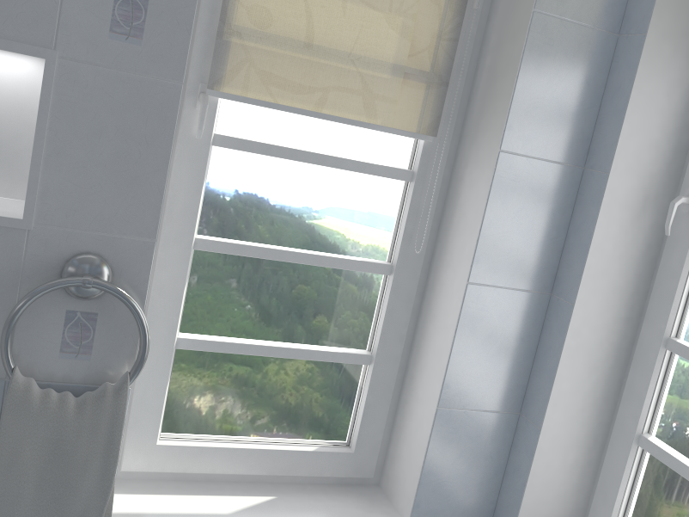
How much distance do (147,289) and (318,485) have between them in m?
0.82

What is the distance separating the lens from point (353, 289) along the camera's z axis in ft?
6.62

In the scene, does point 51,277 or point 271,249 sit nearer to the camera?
point 51,277

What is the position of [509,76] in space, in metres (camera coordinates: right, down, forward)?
(0.40, -0.44, 1.82)

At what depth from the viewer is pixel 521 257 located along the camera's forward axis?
6.31ft

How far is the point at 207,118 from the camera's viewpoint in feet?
5.80

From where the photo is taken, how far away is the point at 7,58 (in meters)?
1.61

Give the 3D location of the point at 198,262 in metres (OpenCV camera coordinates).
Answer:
(-0.36, 0.01, 1.86)

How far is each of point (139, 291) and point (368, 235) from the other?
634mm

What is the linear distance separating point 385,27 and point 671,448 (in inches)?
47.9

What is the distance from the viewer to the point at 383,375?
2094mm

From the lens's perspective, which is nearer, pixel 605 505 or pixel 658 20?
pixel 658 20

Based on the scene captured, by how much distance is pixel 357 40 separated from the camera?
5.98 ft

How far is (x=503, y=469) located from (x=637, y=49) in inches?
44.4

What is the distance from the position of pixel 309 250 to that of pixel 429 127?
0.44 meters

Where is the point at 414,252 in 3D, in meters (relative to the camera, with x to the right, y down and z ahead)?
(0.19, -0.02, 2.03)

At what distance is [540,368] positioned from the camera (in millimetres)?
1982

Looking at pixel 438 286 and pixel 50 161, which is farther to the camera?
pixel 438 286

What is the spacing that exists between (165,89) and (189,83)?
0.20 meters

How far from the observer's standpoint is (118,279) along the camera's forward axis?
5.27ft

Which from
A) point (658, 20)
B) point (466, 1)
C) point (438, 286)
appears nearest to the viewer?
point (658, 20)

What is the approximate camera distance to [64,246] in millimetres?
1555

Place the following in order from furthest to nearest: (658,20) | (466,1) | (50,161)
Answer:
(466,1)
(658,20)
(50,161)
